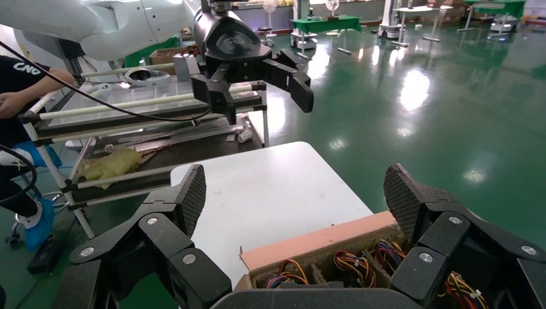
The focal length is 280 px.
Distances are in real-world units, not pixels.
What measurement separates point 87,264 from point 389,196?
5.12 inches

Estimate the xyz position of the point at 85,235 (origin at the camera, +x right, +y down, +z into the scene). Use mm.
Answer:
(-1140, 473, 1679)

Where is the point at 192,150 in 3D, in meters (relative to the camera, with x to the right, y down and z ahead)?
(-0.482, -0.043, 1.651)

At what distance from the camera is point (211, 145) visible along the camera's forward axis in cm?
168.1

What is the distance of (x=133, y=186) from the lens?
1.46 m

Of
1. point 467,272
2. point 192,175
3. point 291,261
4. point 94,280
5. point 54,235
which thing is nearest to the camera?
point 94,280

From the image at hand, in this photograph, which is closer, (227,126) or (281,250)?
(281,250)

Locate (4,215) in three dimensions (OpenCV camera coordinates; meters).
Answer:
(-1.838, 0.392, 1.891)

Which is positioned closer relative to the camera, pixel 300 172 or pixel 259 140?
pixel 300 172

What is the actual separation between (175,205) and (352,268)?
0.33 m

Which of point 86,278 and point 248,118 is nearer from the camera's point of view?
point 86,278

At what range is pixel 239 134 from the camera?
176.5cm

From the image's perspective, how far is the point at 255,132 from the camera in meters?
1.75

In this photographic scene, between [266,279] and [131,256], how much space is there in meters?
0.32

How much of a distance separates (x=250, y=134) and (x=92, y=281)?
1.68m

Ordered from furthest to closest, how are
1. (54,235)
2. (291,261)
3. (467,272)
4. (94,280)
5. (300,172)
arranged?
1. (54,235)
2. (300,172)
3. (291,261)
4. (467,272)
5. (94,280)

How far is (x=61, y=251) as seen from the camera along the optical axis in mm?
1593

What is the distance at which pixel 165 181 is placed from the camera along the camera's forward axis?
4.902 ft

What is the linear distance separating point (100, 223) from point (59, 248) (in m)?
0.23

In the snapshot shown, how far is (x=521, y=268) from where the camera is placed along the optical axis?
80mm

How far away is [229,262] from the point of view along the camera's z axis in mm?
693

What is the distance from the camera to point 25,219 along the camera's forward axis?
1541 millimetres

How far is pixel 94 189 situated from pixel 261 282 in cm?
138.4
